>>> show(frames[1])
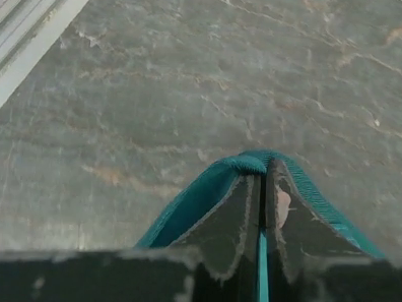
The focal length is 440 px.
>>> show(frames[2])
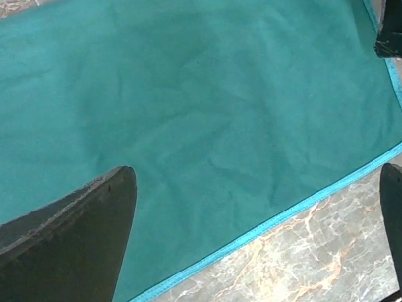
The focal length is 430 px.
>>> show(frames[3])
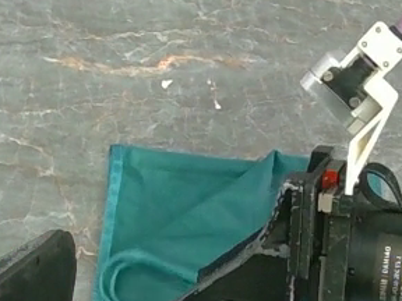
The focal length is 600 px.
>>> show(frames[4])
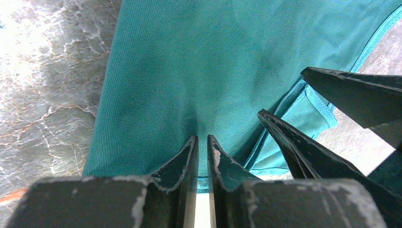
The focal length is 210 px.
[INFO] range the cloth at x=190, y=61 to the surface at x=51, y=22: 6.7 cm
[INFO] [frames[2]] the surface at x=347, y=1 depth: 38.5 cm
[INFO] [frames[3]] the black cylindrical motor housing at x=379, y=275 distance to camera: 29.6 cm
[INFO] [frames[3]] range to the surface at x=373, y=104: 29.2 cm
